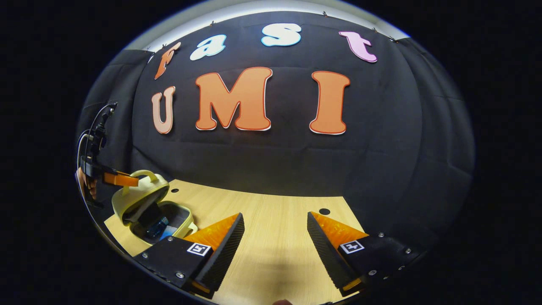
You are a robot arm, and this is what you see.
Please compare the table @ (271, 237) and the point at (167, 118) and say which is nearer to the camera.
The table @ (271, 237)
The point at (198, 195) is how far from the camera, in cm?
64.1 cm
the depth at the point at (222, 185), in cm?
69.9 cm
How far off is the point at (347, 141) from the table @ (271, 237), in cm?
52.4 cm
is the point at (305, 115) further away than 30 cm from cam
Yes
